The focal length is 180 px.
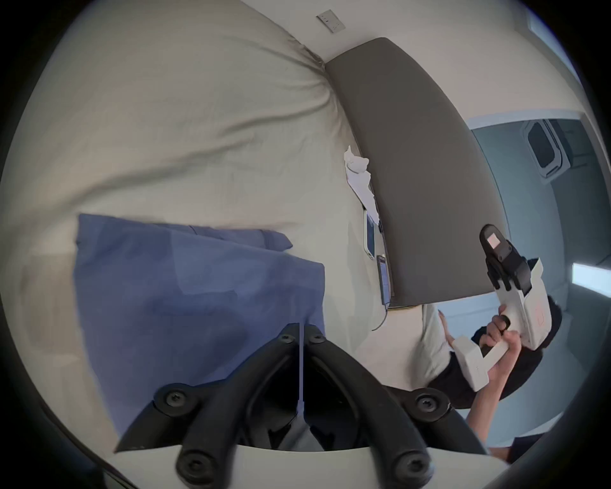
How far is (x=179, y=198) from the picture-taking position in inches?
4.89

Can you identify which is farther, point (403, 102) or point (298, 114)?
point (403, 102)

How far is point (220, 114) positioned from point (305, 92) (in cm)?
34.7

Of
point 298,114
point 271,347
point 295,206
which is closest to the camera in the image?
point 271,347

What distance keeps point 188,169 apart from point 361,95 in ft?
3.151

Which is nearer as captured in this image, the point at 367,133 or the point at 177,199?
the point at 177,199

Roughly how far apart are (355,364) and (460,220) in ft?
2.175

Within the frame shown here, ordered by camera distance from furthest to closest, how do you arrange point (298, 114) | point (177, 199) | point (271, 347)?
1. point (298, 114)
2. point (177, 199)
3. point (271, 347)

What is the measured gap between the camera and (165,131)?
11.6 centimetres

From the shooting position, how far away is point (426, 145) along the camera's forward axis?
524mm

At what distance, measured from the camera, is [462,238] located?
0.466 m

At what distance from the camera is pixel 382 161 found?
25.86 inches

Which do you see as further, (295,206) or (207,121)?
(295,206)

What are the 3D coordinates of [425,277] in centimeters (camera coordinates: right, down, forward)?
(43.3, 11.7, 55.8)

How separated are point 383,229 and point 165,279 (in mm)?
702

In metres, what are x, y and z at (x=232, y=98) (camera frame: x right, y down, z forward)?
(-0.103, -0.208, 0.187)

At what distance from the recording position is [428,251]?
0.552 metres

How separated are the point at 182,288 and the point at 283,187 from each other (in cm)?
17.4

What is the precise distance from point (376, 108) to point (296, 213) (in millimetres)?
787

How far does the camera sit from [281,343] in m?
0.084

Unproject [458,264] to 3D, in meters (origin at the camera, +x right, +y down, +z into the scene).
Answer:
(0.524, 0.064, 0.477)

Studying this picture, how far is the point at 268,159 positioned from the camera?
218 mm

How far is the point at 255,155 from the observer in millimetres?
201
